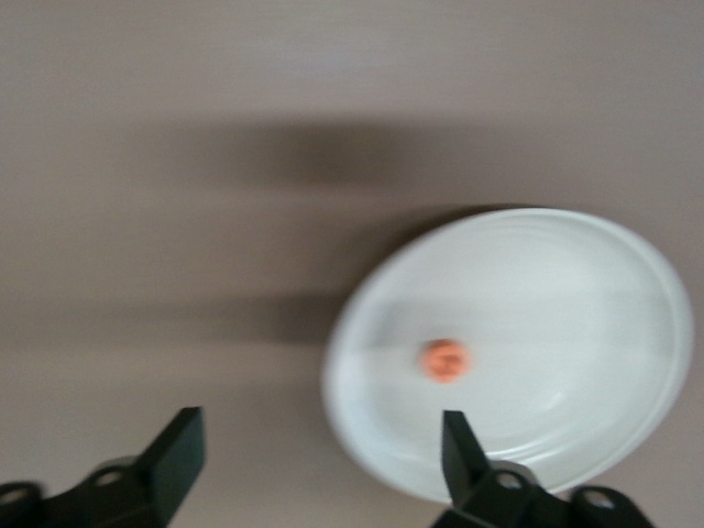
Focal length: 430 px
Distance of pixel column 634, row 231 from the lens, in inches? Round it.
About 9 inches
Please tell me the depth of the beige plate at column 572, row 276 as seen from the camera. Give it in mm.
About 235 millimetres
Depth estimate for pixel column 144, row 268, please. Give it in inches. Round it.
About 9 inches
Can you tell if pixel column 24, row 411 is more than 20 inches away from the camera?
Nope
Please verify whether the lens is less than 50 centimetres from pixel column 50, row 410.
Yep
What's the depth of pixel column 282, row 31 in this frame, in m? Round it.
About 0.19 metres
